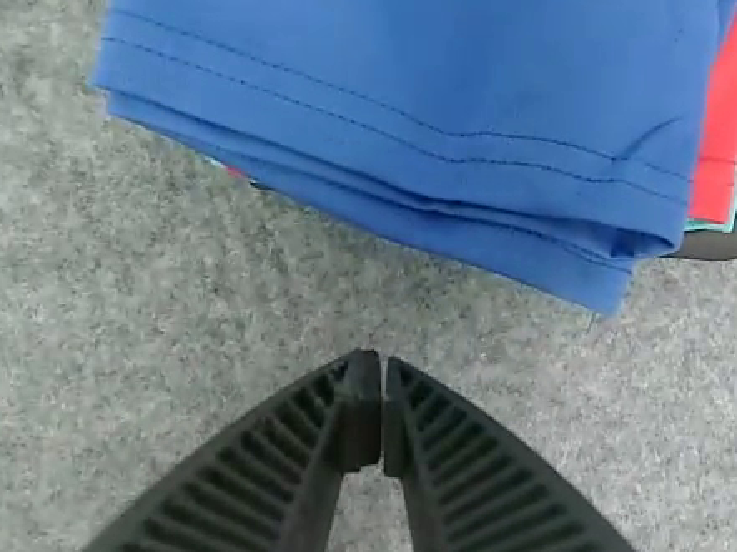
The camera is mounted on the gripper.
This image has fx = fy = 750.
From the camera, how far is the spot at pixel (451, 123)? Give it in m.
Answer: Somewhere near 0.173 m.
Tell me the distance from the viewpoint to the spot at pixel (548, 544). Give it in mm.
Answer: Estimated at 88 mm.
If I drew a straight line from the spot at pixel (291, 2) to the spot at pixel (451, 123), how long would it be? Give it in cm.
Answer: Best guess: 4.6 cm.
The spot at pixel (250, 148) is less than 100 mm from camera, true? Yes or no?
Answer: no
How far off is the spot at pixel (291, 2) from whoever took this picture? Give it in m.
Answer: Roughly 0.173 m.
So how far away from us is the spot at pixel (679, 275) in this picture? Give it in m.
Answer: 0.249 m, roughly.
